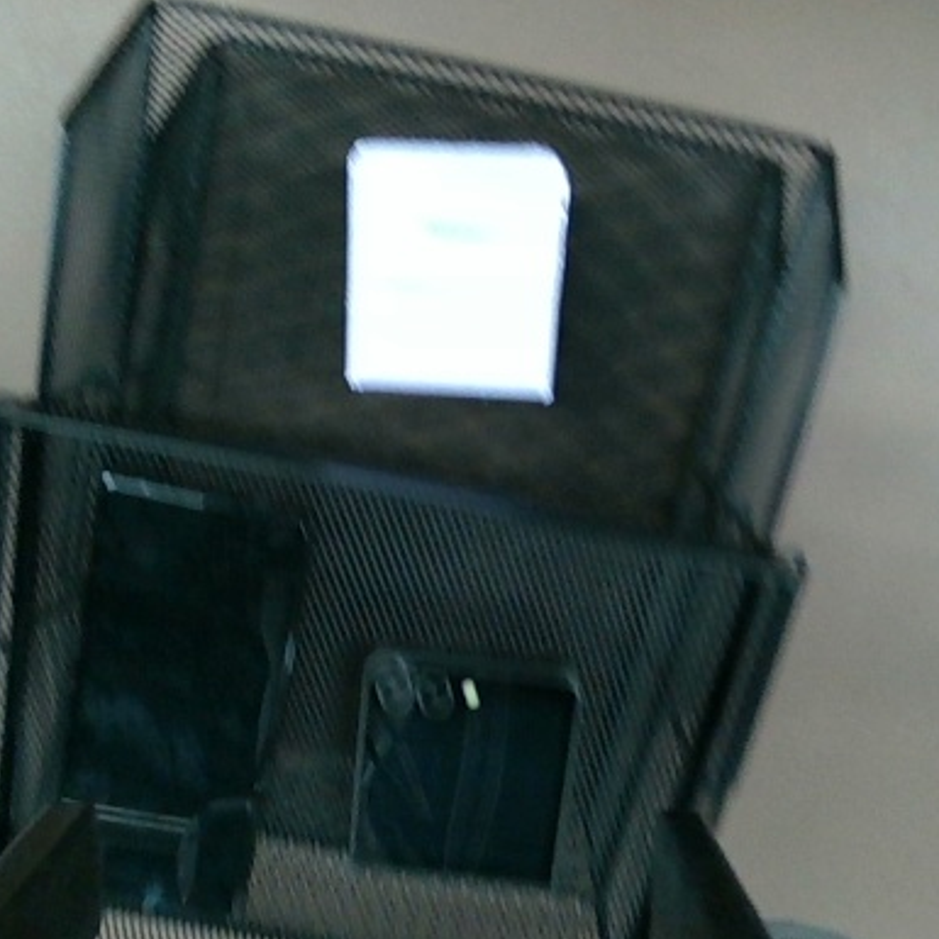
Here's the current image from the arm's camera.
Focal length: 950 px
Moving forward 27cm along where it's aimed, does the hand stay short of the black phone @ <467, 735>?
No.

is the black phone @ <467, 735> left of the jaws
No.

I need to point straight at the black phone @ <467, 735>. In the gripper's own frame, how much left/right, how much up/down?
1.9cm right; 3.8cm down.

